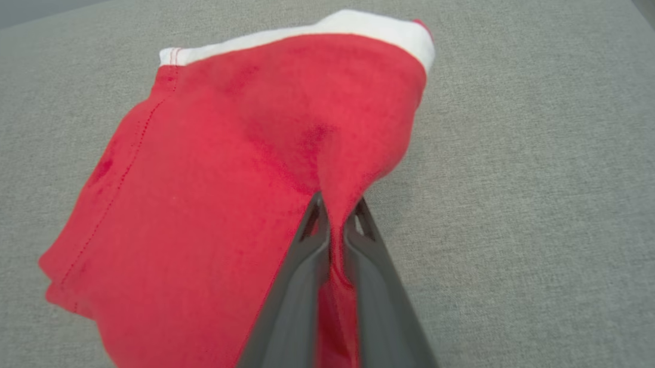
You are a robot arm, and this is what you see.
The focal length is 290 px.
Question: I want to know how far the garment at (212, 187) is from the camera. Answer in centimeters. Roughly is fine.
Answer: About 15 centimetres from the camera.

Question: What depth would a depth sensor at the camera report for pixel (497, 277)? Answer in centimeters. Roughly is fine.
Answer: Estimated at 15 centimetres.

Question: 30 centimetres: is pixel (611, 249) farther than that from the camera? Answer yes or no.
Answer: No.

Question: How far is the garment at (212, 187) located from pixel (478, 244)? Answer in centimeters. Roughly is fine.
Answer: roughly 14 centimetres

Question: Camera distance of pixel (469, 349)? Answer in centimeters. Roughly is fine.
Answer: Somewhere near 14 centimetres.

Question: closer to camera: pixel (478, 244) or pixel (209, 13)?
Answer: It's pixel (478, 244).

